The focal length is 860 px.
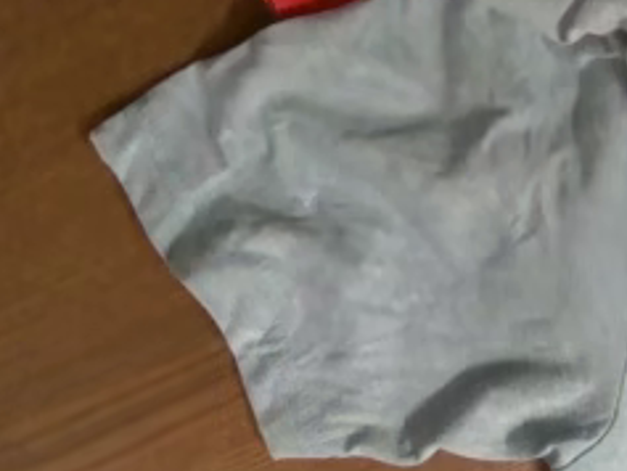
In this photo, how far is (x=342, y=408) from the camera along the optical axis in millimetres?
318

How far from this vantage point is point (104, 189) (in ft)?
1.016

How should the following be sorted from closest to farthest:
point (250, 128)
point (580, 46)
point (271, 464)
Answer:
point (580, 46) → point (250, 128) → point (271, 464)

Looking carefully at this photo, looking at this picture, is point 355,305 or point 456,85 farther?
point 355,305

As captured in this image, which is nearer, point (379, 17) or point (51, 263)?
point (379, 17)

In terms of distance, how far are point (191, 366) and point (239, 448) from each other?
0.123 ft

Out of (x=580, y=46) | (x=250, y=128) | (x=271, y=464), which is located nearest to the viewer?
(x=580, y=46)

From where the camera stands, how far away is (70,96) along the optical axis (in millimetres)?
304

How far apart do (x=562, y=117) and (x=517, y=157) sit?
0.063 ft

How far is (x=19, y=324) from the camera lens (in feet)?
1.052

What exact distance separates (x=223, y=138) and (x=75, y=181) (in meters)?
0.056

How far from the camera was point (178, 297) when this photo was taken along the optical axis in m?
0.316

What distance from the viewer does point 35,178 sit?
1.018 feet

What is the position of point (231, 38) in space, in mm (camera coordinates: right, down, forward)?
(-27, -66, 297)

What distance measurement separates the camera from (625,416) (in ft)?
1.003

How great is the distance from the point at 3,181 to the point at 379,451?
167 millimetres

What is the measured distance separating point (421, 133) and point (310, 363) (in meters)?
0.093

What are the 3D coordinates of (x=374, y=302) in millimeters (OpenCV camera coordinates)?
(22, 24, 307)

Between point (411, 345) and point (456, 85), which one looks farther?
point (411, 345)

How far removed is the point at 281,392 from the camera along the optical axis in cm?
31.8

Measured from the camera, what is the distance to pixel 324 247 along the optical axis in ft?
0.994

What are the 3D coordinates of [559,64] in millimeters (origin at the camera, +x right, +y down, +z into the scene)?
(80, -55, 279)

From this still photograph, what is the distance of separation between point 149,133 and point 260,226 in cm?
4.9
